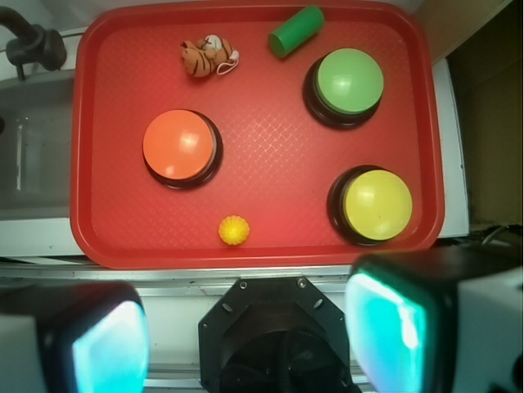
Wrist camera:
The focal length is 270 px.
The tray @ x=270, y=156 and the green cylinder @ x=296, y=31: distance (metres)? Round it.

0.14 m

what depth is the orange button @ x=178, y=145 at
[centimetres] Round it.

27 cm

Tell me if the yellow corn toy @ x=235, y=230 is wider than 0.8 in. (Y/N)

Y

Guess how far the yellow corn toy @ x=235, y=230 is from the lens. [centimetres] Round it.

28 cm

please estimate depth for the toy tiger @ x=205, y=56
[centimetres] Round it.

29 cm

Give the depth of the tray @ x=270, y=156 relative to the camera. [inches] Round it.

12 in

